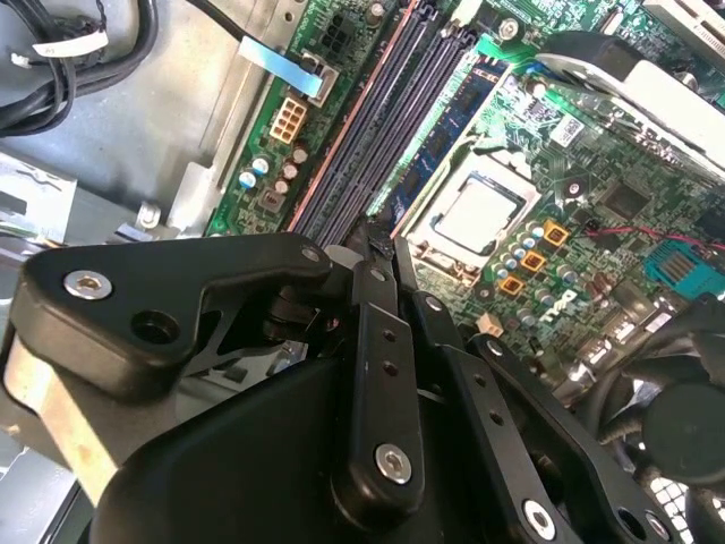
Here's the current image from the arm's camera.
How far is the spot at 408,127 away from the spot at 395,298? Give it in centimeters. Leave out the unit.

11.5

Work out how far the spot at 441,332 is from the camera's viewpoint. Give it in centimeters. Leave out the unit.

11.7

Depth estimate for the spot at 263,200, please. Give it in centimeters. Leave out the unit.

22.4

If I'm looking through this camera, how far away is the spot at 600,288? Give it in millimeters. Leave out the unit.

264

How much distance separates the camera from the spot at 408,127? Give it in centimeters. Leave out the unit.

20.8

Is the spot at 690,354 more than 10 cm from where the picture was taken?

yes

